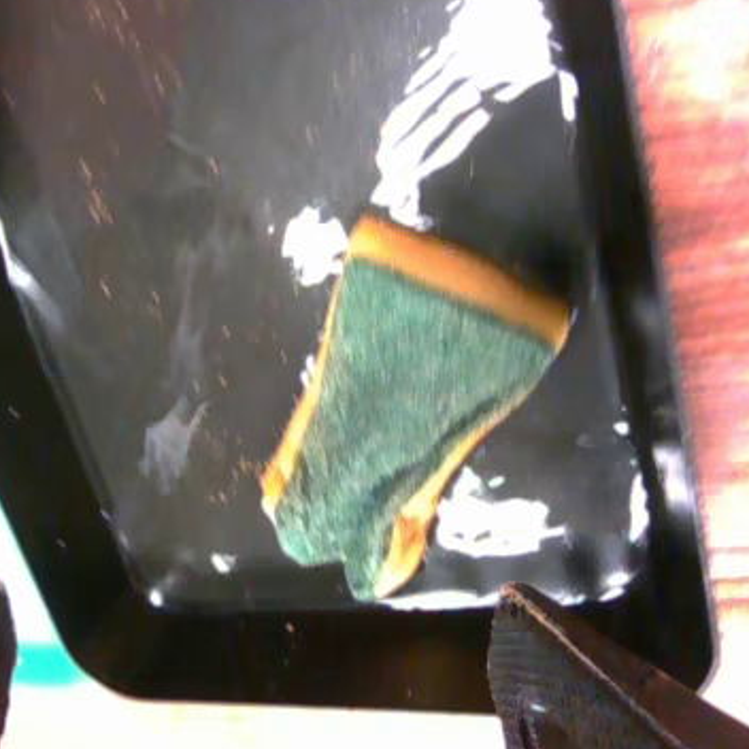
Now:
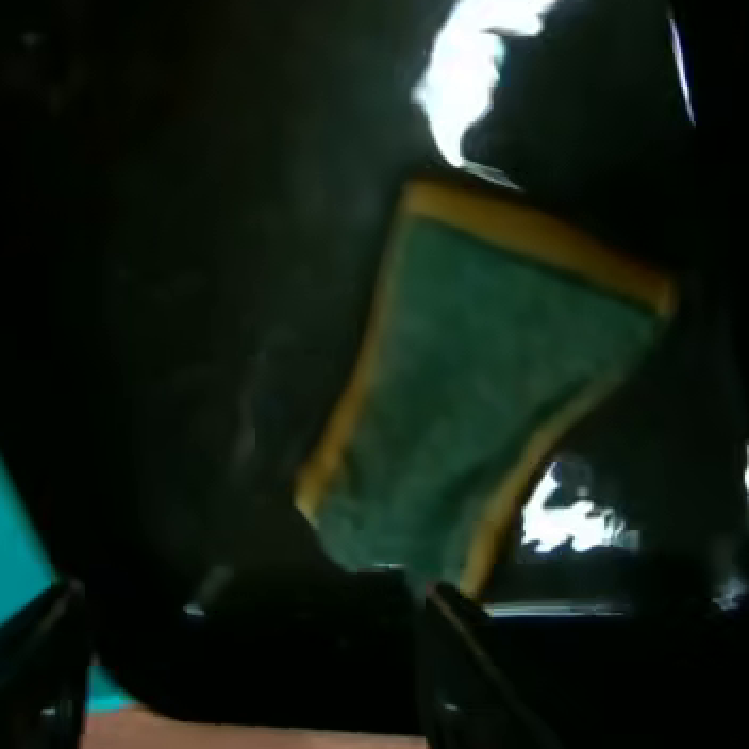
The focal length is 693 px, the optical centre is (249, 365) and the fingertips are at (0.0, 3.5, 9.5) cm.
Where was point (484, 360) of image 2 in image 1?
[410, 380]
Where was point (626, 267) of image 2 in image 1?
[529, 303]
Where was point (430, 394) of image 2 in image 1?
[366, 408]
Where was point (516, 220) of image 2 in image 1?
[439, 261]
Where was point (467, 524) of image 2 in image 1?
[392, 521]
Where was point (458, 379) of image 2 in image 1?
[389, 396]
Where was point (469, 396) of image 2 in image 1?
[397, 410]
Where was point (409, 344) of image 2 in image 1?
[348, 364]
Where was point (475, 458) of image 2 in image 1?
[402, 464]
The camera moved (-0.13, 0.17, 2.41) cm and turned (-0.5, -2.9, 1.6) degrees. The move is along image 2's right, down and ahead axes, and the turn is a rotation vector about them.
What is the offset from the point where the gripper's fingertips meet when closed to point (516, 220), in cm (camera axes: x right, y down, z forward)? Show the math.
In image 1: (439, 261)
Lens distortion: small
Corrected for the turn = (439, 261) rotated by (0.5, 2.9, -1.6) degrees = (474, 247)
Parallax in x = 474 - 516 = -42 px
Pixels from centre = 474 - 249 = 225 px
Depth = (focal length * move right - pixels from centre * move ahead) / parallax = (693 * (-0.13) - 225 * 2.41) / (-42) = (-90.09 - 542.25) / (-42) = -632.34 / (-42) = 15.1 cm
Right of the camera = (x - centre x) * depth / focal length = (516 - 249) * 15.1 / 693 = 5.8 cm
Down from the camera = (y - centre y) * depth / focal length = (220 - 365) * 15.1 / 693 = -3.2 cm
Offset = (right, down, depth) - fingertips = (5.8, -3.2, 15.1) - (0.0, 3.5, 9.5) = (5.8, -6.7, 5.6) cm
Between the fingers? no
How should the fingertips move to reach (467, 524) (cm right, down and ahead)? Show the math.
In image 1: (392, 521)
Lens distortion: small
Corrected for the turn = (392, 521) rotated by (0.5, 2.9, -1.6) degrees = (433, 512)
Parallax in x = 433 - 467 = -34 px
Pixels from centre = 433 - 249 = 184 px
Depth = (focal length * move right - pixels from centre * move ahead) / parallax = (693 * (-0.13) - 184 * 2.41) / (-34) = (-90.09 - 443.44) / (-34) = -533.53 / (-34) = 15.7 cm
Right of the camera = (x - centre x) * depth / focal length = (467 - 249) * 15.7 / 693 = 4.9 cm
Down from the camera = (y - centre y) * depth / focal length = (524 - 365) * 15.7 / 693 = 3.6 cm
Offset = (right, down, depth) - fingertips = (4.9, 3.6, 15.7) - (0.0, 3.5, 9.5) = (4.9, 0.1, 6.2) cm
Between the fingers? no
